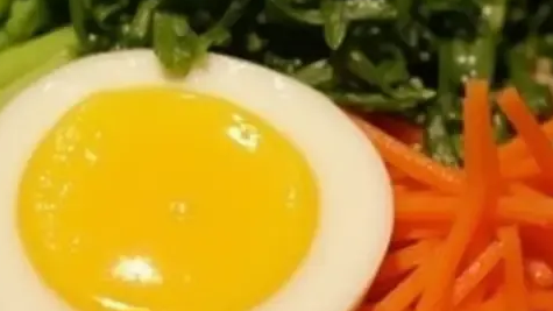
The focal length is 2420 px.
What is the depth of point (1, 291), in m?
0.31
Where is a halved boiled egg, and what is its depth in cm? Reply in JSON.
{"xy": [169, 235], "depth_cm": 31.5}
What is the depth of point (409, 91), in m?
0.34
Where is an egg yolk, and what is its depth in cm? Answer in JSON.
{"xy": [164, 209], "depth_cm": 31.8}
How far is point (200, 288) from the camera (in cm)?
31.0
